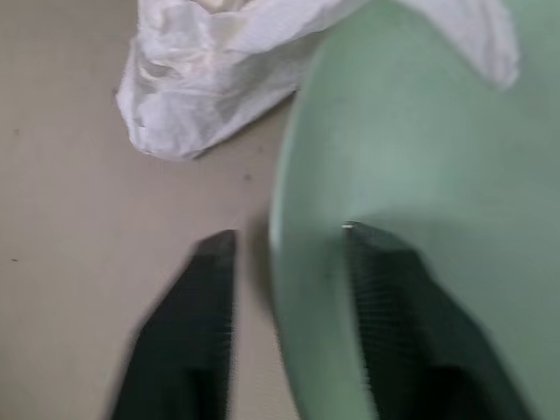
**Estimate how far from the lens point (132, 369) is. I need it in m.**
0.062 meters

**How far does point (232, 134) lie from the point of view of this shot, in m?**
0.118 meters

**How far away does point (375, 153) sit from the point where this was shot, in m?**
0.102 meters

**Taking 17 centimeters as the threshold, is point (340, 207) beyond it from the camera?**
no

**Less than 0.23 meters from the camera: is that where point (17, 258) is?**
yes

